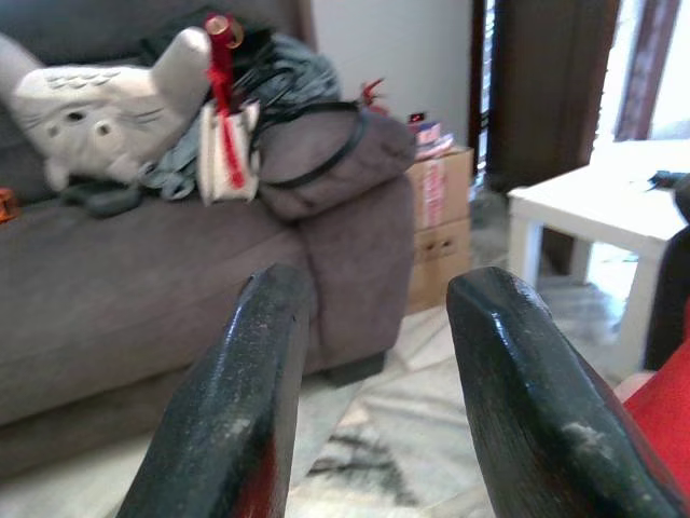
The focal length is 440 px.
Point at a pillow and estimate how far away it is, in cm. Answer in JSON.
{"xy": [317, 130], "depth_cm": 77.5}
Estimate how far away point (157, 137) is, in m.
0.881
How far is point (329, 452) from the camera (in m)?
0.844
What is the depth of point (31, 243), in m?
0.779
